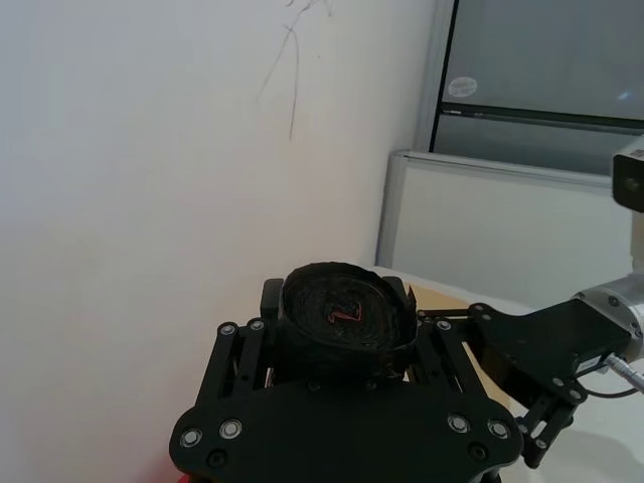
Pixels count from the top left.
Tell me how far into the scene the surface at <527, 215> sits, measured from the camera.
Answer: 89.6 centimeters
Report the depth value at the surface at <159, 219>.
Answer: 28.7 centimeters
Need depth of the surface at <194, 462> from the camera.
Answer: 9.0 centimeters
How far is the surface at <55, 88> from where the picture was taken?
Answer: 19.8 centimeters
